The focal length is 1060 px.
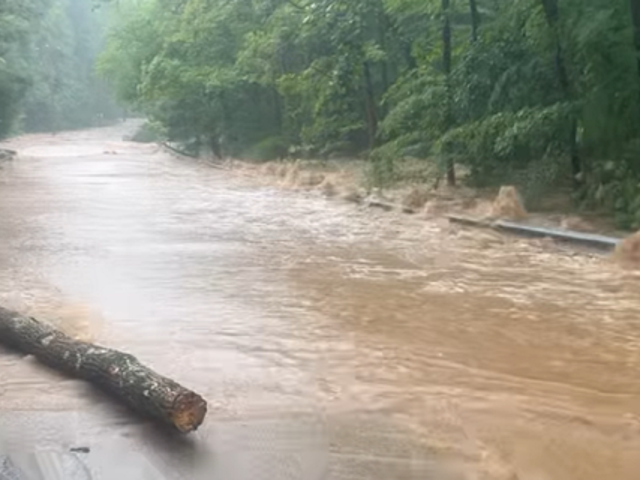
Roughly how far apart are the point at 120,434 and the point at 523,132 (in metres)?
12.7

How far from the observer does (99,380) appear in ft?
27.0

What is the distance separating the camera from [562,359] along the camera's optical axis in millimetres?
8849

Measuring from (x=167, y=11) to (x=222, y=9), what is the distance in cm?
1034

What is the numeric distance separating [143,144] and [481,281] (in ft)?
225

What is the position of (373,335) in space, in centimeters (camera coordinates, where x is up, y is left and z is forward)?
(-90, -51, 1001)

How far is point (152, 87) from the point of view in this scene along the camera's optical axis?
4789 centimetres

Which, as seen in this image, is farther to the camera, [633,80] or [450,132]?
[450,132]

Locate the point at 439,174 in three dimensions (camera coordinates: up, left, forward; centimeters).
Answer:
(144, -266, 2341)

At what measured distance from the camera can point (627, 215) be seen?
16698 mm

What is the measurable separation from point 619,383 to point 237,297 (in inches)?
214

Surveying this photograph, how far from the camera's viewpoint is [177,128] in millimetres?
57152

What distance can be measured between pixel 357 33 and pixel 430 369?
21.8 m

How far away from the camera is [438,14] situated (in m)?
24.4

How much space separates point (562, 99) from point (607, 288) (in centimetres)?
772

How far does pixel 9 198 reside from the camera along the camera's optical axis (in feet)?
102

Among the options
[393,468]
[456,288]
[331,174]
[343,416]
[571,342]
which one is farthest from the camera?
[331,174]

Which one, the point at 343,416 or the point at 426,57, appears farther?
the point at 426,57

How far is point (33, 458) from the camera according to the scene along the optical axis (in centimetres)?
662

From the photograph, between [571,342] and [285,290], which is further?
[285,290]

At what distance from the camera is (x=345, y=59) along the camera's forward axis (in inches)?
1187

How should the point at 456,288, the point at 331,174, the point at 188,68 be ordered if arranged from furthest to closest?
the point at 188,68 → the point at 331,174 → the point at 456,288

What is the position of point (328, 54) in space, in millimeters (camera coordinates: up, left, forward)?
(5742, -281, 32920)
